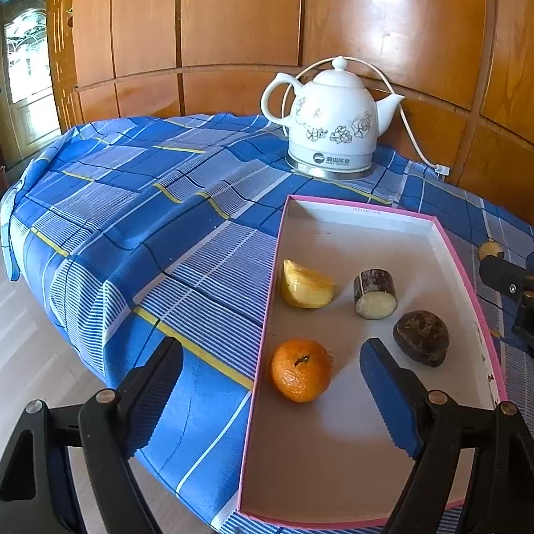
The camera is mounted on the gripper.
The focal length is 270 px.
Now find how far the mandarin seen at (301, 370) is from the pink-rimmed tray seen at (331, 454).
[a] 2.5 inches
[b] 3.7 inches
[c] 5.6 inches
[a] 2.5 inches
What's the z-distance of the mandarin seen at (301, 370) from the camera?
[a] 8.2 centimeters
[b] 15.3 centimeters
[b] 15.3 centimeters
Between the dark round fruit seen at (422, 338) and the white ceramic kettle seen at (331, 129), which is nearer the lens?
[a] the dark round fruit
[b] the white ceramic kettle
[a] the dark round fruit
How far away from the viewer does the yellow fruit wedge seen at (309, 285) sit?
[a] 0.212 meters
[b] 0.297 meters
[a] 0.212 meters
